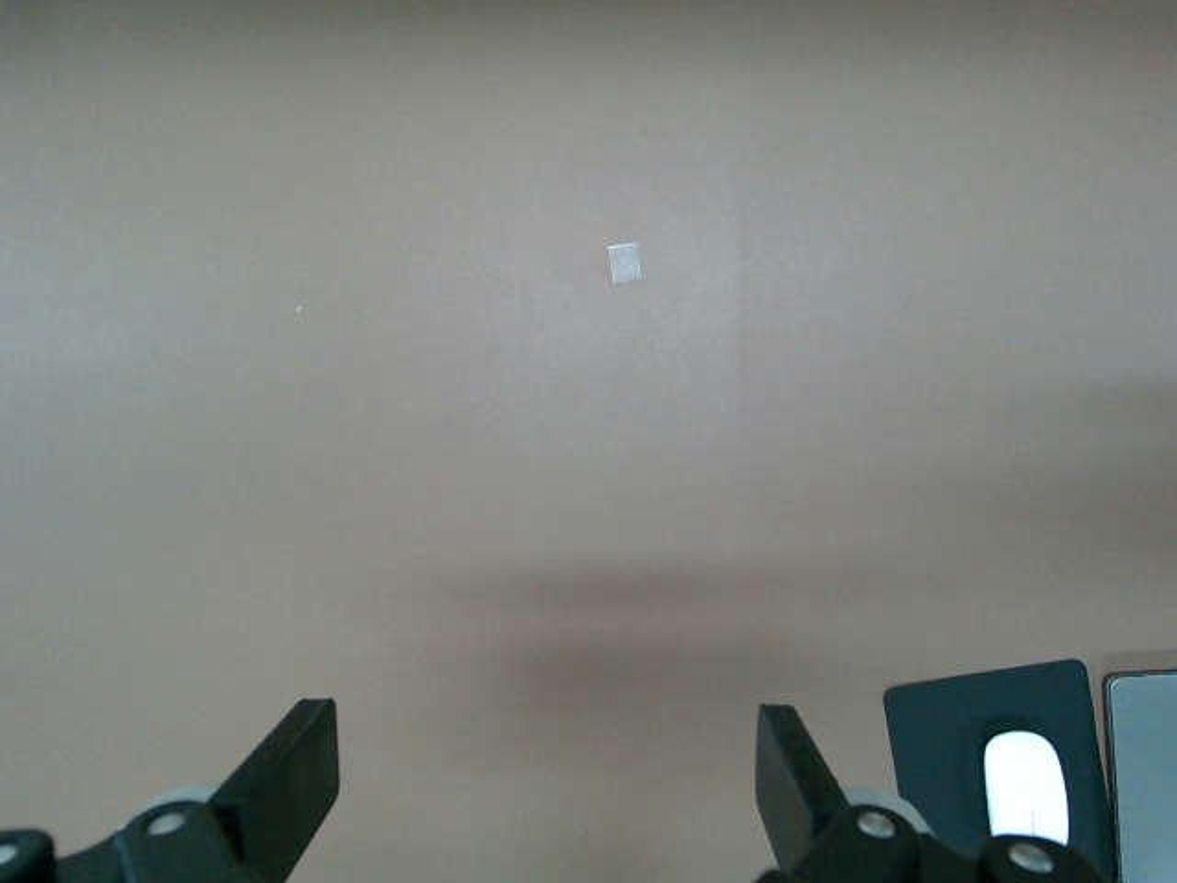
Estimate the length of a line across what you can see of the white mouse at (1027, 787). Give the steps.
Actual span: about 6.0 cm
Edges: (986, 787), (1065, 787)
Span in the image = 1065 - 986 = 79 px
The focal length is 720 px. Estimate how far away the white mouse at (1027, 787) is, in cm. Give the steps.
Depth = focal length * actual span / span in the image = 720 * 6.0 / 79 = 54.7 cm
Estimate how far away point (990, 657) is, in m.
0.573
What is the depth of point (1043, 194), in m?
0.546
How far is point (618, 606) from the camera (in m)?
0.597
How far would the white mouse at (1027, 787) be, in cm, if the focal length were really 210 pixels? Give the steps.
Depth = focal length * actual span / span in the image = 210 * 6.0 / 79 = 15.9 cm
